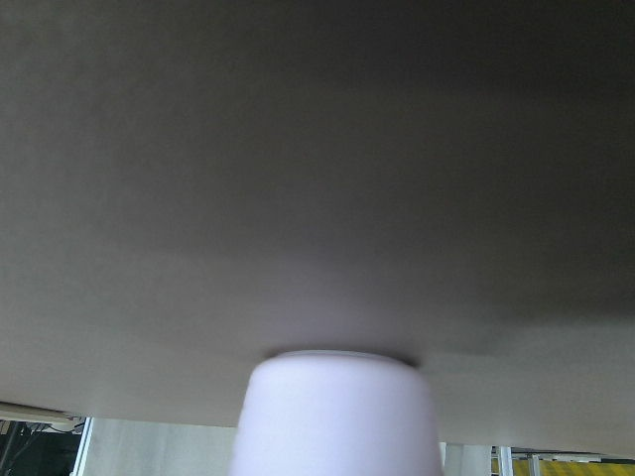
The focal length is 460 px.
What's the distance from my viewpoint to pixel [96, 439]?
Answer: Looks like 1.252 meters.
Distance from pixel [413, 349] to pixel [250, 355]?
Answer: Roughly 0.054 meters in a straight line.
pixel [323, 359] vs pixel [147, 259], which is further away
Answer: Pixel [323, 359].
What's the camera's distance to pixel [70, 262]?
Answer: Close to 0.079 meters.
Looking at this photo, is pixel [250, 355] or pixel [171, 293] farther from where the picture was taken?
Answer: I think pixel [250, 355].
